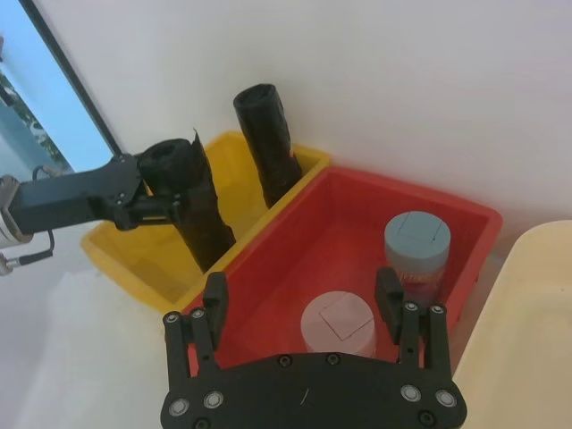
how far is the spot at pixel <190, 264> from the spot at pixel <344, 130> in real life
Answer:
22.9 centimeters
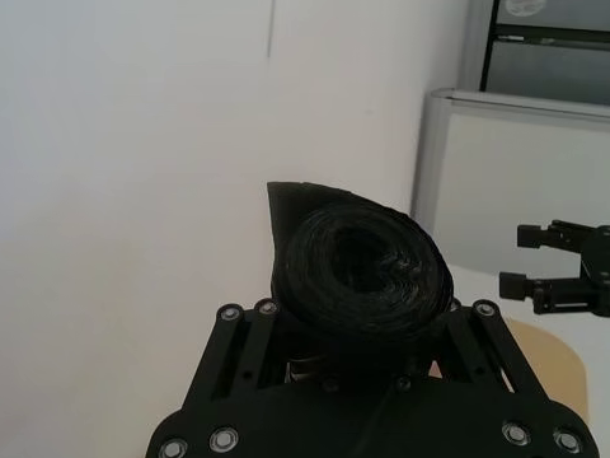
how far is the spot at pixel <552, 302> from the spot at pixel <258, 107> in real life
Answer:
23.8 centimeters
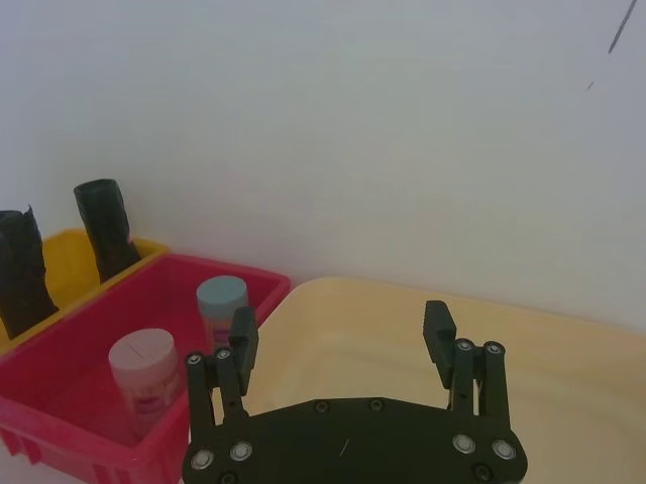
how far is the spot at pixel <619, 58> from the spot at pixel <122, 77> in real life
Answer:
46.1 centimeters
